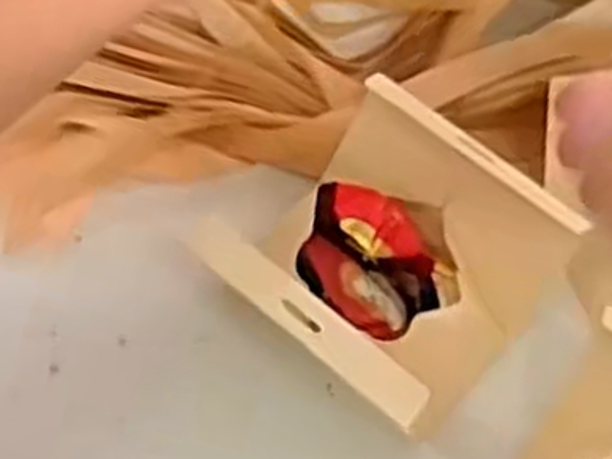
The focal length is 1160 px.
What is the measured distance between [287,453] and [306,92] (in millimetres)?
191

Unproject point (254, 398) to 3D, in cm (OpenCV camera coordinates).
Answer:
(-2.4, 7.9, 54.7)

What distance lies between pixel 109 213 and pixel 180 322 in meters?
0.068

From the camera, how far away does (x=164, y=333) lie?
559mm

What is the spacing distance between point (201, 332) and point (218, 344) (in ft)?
0.036

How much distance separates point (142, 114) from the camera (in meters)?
0.600

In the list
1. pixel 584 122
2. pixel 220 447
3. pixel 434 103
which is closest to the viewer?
pixel 584 122

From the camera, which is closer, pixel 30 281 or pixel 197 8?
pixel 30 281

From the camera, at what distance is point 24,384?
532mm

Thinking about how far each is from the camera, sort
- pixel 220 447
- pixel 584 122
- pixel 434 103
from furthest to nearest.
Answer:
1. pixel 434 103
2. pixel 220 447
3. pixel 584 122

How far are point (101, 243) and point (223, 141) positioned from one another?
8.5 centimetres

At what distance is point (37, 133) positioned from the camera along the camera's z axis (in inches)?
23.23

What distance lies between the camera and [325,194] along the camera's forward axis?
1.788ft

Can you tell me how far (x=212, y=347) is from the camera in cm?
55.9

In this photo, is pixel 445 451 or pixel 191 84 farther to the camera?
pixel 191 84

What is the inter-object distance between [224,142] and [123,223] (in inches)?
2.77

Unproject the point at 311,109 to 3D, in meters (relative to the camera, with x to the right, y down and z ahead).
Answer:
(0.003, -0.063, 0.610)

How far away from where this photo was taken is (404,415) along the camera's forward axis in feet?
1.560

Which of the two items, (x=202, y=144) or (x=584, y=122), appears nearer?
(x=584, y=122)

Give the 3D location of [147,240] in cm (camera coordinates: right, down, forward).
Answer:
(-8.0, 0.6, 58.0)

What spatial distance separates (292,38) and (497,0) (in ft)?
0.364

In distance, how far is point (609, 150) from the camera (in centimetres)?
32.0

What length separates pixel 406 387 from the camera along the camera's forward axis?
478 mm
